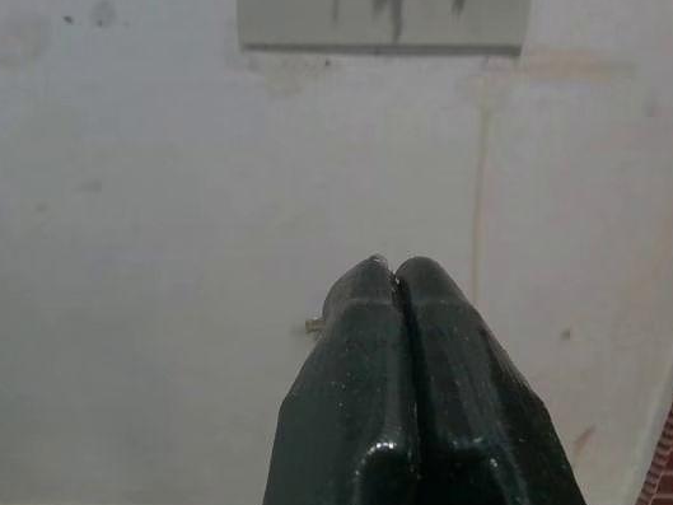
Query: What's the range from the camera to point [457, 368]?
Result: 64 millimetres
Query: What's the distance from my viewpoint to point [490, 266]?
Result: 669 millimetres
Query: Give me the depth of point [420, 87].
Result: 575 millimetres
